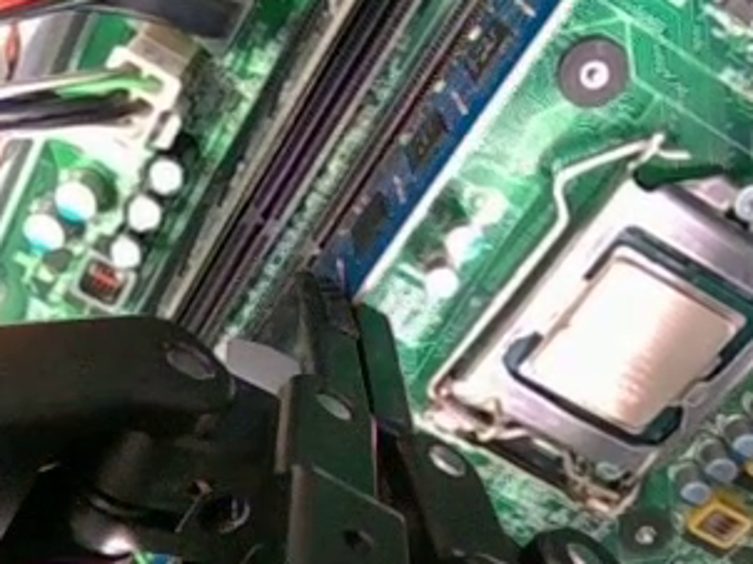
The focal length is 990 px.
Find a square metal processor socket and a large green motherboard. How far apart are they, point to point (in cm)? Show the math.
Square metal processor socket: at (639, 338), depth ≈ 19.1 cm
Large green motherboard: at (706, 170), depth ≈ 17.7 cm
Difference in the image plane ≈ 3.0 cm
Depth difference = 19.1 − 17.7 = 1.4 cm
Distance = √(difference in the image plane² + depth difference²) = √(3.0² + 1.4²) = 3.3 cm
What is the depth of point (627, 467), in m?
0.209
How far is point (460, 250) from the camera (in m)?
0.191
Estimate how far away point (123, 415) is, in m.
0.112
